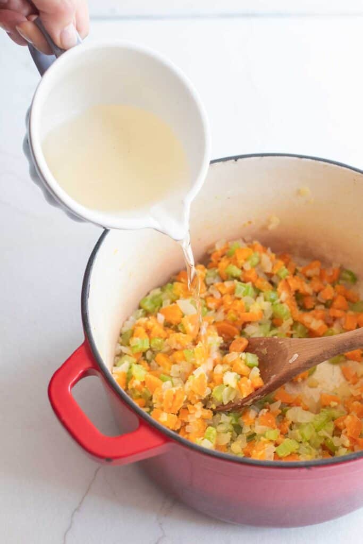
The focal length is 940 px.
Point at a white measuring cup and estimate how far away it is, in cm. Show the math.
Location: (123, 87)
Endpoints: (37, 19), (192, 198)
Size in pixels = √((192 - 37)² + (198 - 19)²) = 237 px
True size ≈ 12.5 cm
Distance from the camera = focal length · true size / size in pixels = 940 · 12.5 / 237 = 49.6 cm
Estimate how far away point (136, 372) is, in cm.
56.3
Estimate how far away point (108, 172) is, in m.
0.50
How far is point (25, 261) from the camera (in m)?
0.66
